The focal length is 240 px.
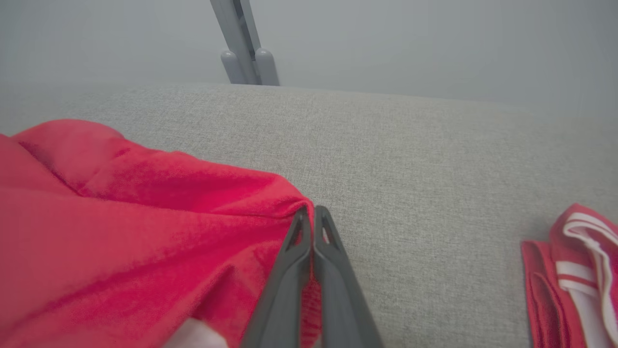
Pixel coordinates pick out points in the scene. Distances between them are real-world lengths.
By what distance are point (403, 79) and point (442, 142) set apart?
0.35 metres

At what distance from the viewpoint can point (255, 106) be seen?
247 mm

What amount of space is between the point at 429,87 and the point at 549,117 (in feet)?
1.00

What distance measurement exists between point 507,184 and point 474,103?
106mm

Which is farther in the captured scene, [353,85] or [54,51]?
[54,51]

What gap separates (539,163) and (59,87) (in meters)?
0.55

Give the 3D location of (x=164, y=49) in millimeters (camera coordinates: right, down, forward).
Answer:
(-335, -292, 551)

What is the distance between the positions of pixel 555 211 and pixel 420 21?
14.49 inches

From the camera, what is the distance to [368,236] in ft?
0.52

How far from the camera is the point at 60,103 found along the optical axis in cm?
28.0

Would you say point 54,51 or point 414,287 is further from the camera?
point 54,51

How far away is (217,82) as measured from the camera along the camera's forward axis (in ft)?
2.00

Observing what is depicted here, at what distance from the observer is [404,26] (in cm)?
41.0

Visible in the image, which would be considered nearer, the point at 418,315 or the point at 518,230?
the point at 418,315

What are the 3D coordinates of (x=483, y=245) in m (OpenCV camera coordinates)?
(0.113, 0.046, 0.152)

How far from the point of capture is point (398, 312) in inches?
5.25

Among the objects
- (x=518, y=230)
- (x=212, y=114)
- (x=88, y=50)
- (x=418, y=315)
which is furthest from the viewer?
(x=88, y=50)

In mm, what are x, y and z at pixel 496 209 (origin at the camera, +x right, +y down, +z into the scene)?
(133, 24, 166)

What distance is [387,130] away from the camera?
0.22 metres

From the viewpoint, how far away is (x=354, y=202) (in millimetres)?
173

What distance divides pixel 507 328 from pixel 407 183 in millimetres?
101

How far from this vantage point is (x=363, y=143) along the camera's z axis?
20.8 centimetres

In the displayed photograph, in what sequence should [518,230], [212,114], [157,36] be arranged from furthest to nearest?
[157,36] → [212,114] → [518,230]
